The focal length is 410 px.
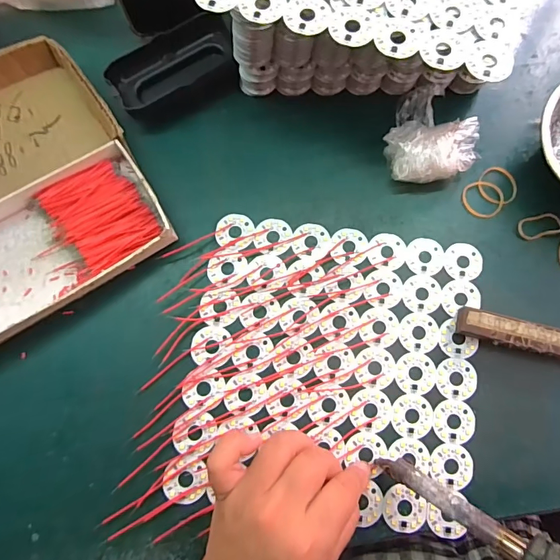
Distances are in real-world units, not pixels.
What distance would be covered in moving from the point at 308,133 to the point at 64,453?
30.4cm

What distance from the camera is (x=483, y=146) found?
334 mm

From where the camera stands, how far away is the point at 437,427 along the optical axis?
0.930ft

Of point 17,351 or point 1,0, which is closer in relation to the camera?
point 17,351

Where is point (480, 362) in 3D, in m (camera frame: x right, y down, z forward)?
(0.152, 0.062, 0.290)

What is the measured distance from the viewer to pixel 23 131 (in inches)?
14.80

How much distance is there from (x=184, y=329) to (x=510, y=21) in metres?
0.31

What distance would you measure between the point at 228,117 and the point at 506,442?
342 mm

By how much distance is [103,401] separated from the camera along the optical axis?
0.32 metres

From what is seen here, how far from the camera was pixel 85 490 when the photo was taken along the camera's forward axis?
11.90 inches

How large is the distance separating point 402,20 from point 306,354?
0.24 metres

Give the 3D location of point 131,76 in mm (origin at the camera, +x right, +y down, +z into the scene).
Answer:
(-122, -172, 375)

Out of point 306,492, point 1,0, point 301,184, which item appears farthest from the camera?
point 1,0

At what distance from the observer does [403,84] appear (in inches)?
13.49

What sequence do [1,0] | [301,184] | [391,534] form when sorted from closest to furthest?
[391,534], [301,184], [1,0]

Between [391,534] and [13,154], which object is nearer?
[391,534]

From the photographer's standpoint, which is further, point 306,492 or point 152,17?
point 152,17

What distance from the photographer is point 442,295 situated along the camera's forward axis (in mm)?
308

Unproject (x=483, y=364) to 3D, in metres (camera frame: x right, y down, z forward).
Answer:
(0.154, 0.064, 0.290)

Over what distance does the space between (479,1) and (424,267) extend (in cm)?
18.7

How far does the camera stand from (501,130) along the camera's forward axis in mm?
336

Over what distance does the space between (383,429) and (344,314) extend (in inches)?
3.48

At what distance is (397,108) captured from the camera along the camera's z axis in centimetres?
34.4
